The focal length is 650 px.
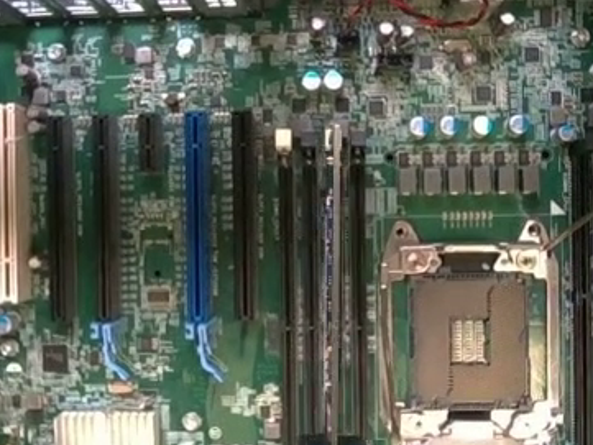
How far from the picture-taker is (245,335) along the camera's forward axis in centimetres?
28.6

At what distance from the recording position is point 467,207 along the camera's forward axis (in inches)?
11.07

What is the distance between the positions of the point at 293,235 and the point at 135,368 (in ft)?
0.302

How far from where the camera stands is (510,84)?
0.280 metres

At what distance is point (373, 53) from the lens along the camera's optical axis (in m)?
0.281

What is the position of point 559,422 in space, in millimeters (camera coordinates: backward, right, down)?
(-279, 112, 86)

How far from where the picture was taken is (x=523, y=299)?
28.0cm

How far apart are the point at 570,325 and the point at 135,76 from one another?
0.219 meters

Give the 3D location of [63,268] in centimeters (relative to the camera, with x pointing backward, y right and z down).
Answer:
(-27.9, -10.2, 2.0)

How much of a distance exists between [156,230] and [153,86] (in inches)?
2.53

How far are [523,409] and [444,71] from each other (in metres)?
0.150

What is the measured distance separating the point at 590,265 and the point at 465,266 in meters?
0.053

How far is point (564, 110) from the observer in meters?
0.278

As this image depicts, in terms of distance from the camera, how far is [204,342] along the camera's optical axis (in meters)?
0.274

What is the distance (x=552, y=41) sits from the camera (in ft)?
0.915

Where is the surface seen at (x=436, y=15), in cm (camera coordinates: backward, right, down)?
(-28.0, 6.1, -9.0)

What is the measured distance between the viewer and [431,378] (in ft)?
0.924
